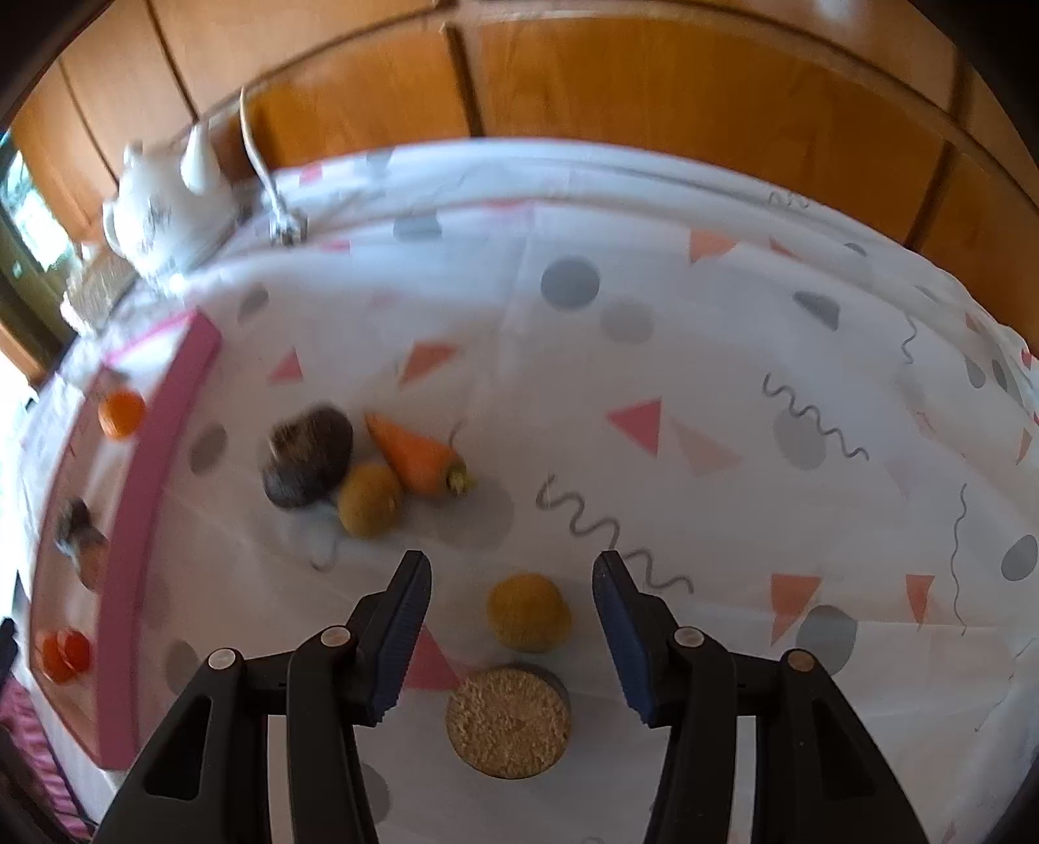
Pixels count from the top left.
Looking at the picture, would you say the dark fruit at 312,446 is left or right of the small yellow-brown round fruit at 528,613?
left
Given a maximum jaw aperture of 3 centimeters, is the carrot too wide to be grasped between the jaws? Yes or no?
no
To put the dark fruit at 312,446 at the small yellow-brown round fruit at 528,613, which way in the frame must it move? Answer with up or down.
down
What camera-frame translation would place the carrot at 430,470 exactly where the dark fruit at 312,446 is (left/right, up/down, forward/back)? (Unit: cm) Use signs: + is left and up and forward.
4.3, 0.8, -0.9
